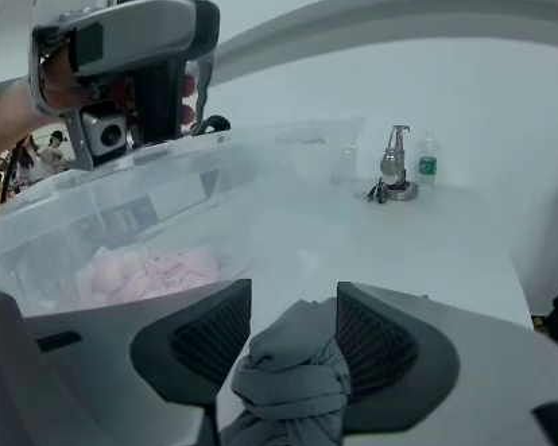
Farther one, pixel (364, 178) or pixel (306, 270)?
Pixel (364, 178).
Depth estimate for pixel (446, 240), please.
Roughly 41.4 centimetres.
depth from camera for pixel (376, 73)
Roughly 58.5 centimetres.
